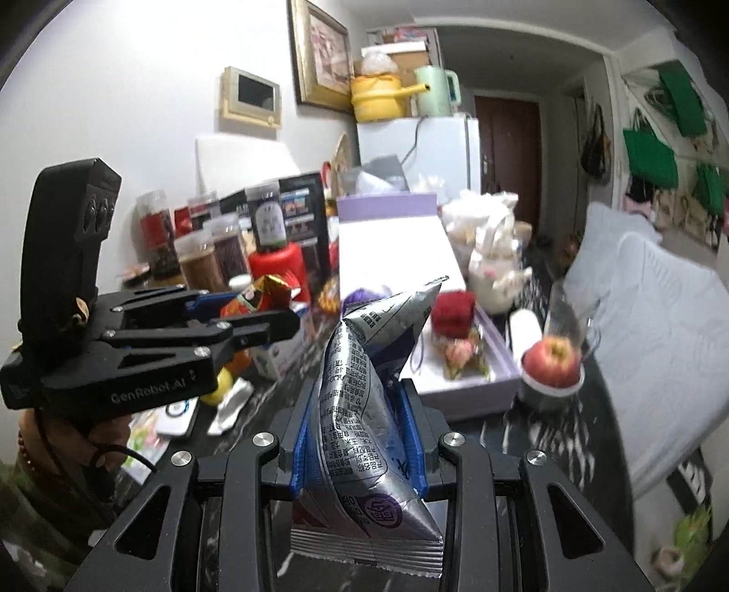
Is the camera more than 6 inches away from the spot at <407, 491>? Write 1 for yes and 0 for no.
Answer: 0
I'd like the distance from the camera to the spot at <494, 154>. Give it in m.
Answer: about 3.005 meters
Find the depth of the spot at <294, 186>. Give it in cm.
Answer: about 51.0 centimeters
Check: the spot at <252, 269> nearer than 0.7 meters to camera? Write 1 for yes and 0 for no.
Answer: 1
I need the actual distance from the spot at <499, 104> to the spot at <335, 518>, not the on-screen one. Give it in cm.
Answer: about 419.9 centimeters
